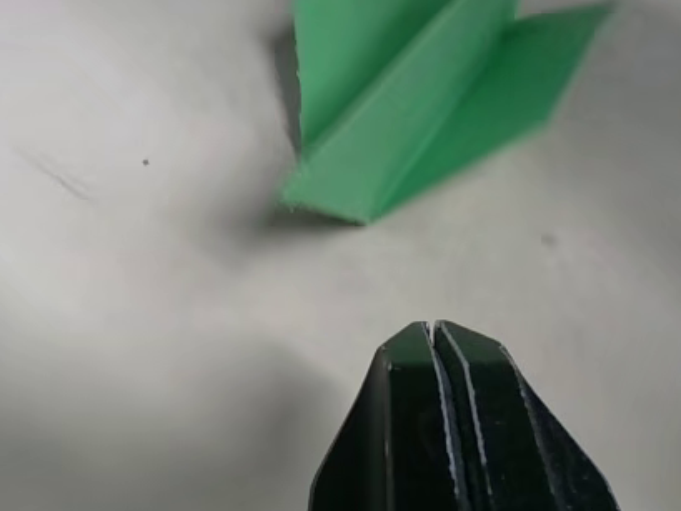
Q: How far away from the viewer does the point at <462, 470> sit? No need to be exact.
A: Approximately 64 millimetres.
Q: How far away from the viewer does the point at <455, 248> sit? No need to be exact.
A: Approximately 166 millimetres.
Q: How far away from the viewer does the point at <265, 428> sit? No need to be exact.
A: Approximately 126 millimetres.
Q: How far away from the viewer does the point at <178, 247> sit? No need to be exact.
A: Approximately 148 millimetres.
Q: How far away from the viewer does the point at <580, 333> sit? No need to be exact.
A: Approximately 158 millimetres.
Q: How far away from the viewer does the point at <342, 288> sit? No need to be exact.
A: Approximately 151 millimetres.
